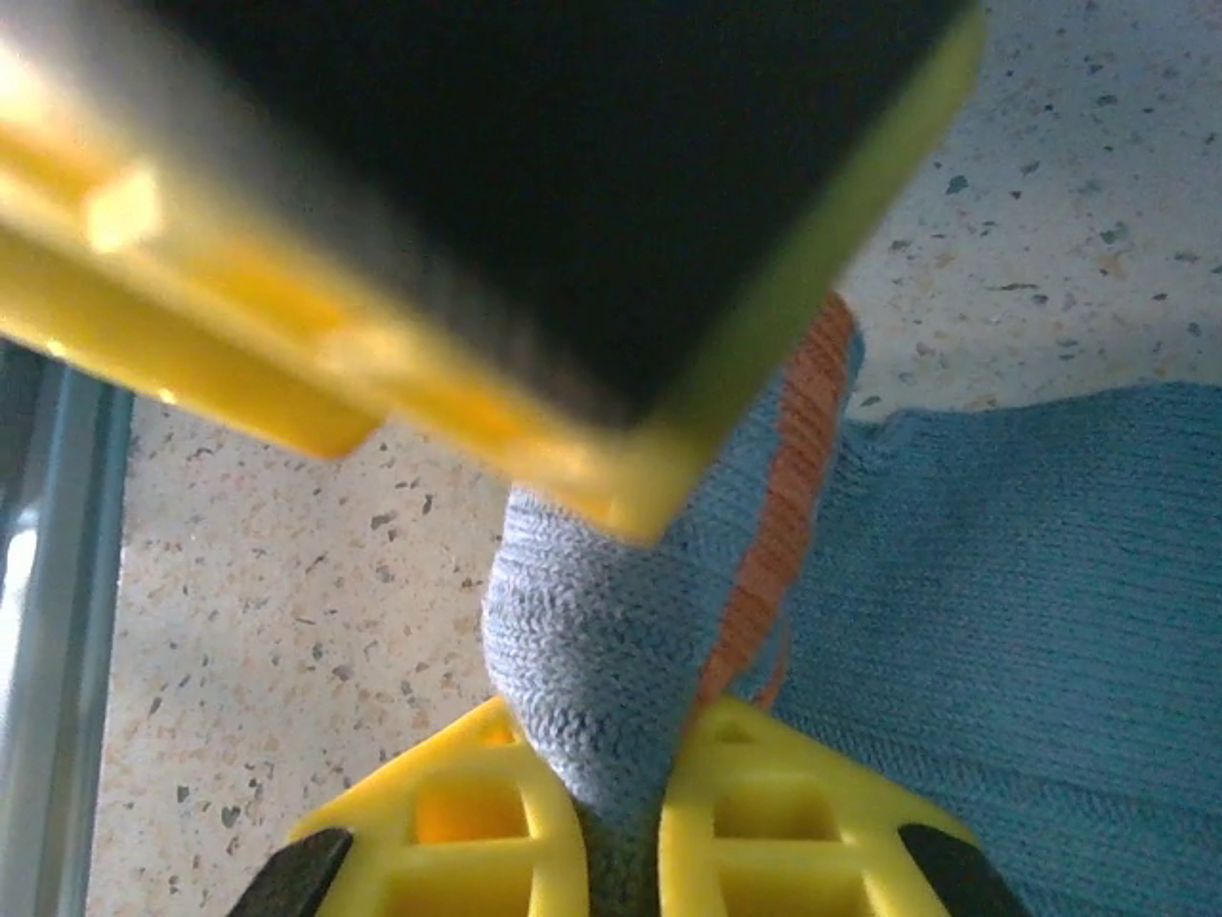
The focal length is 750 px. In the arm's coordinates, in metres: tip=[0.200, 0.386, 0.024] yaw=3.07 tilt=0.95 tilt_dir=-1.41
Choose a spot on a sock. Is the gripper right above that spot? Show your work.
Sock: pixel (974, 600)
Going straight down, the gripper lands at: (625, 744)
Gap right in the image ≈ 0.046 m
Gap up in the image ≈ 0.018 m
Image right, in the arm's axes = (cos(yaw), sin(yaw)) = (cos(3.07), sin(3.07)) = (-0.997, 0.072)
Image up, in the arm's axes = (-sin(yaw), cos(yaw)) = (-0.072, -0.997)
Move = gap right × image right + gap up × image up = 0.046 × (-0.997, 0.072) + 0.018 × (-0.072, -0.997) = (-0.047, -0.015) m
Target = tip + move = (0.200, 0.386) + (-0.047, -0.015) = (0.153, 0.371) m
Distance to move = √((-0.047)² + (-0.015)²) = 0.049 m
Lined up (within 0.02 m)? 0.049 ≥ 0.02, so no
